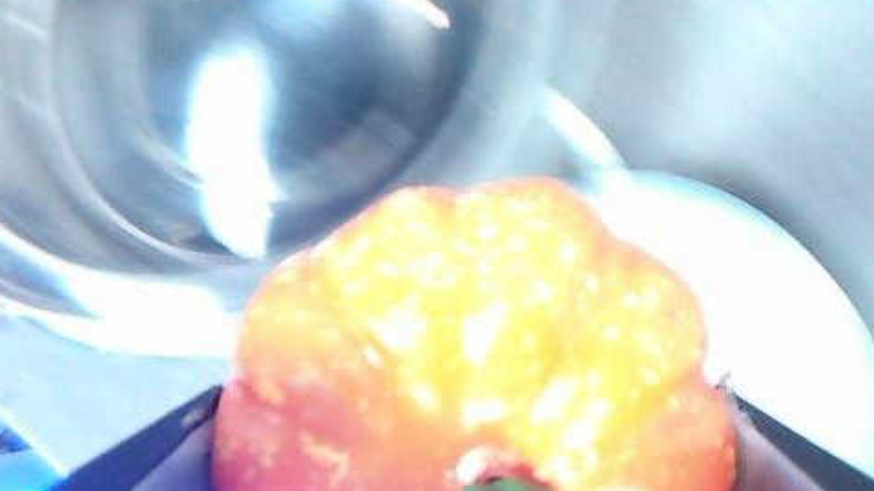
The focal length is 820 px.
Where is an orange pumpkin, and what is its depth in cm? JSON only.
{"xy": [462, 334], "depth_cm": 11.2}
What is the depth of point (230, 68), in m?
0.35
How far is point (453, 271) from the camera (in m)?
0.12
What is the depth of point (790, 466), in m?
0.11
